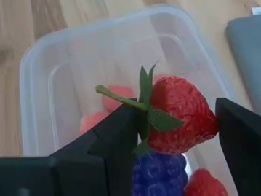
> Quick one: depth of the strawberry at (176, 116)? Reply in plain English.
0.097 m from the camera.
> Where does the purple berry at (161, 178) sit relative to the end effector, in its frame, along all three axes? Reply in plain English.
Travel 0.007 m to the left, 0.064 m down and 0.020 m forward.
> In order to align with the open tupperware at (60, 80), should the arm translate left or right? Reply in plain English.
I'd say left.
> how far do I still have to push forward to be even with the open tupperware at (60, 80)
Reply in plain English.
Roughly 0.125 m.
> By how much, and which way, is the strawberry at (176, 116) off to the side of the gripper? Reply in plain English.
Around 0.002 m to the left.
